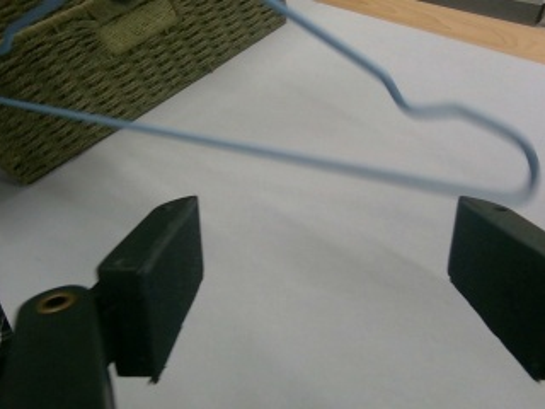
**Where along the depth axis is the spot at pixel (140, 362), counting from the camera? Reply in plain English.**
The z-distance from the camera to the spot at pixel (140, 362) is 2.9 inches.

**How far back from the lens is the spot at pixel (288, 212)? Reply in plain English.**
From the look of it, the spot at pixel (288, 212) is 12.0 inches from the camera.

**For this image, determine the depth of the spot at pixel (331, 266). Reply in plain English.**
The distance from the camera to the spot at pixel (331, 266) comes out to 10.5 inches.

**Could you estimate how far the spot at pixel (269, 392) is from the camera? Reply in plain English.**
Relative to the camera, the spot at pixel (269, 392) sits at a depth of 8.8 inches.

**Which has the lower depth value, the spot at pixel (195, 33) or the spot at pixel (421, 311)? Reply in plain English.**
In the depth comparison of the spot at pixel (195, 33) and the spot at pixel (421, 311), the closer one is the spot at pixel (421, 311).

